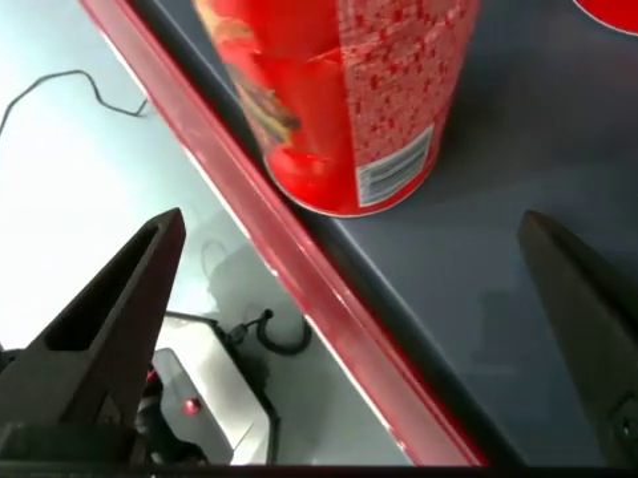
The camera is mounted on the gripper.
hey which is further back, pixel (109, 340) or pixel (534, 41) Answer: Pixel (534, 41)
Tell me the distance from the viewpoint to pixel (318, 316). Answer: 0.154m
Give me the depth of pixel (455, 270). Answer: 0.151m
